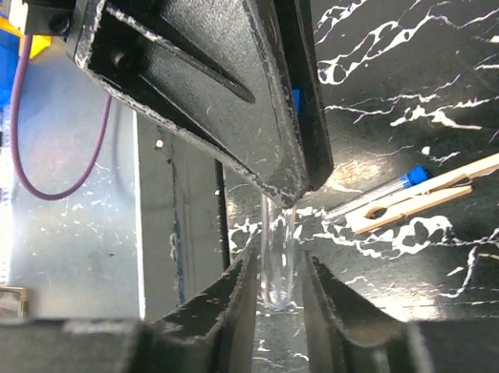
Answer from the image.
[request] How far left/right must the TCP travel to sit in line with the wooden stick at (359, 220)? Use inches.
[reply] right by 2.4
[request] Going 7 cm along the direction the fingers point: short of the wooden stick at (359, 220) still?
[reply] yes
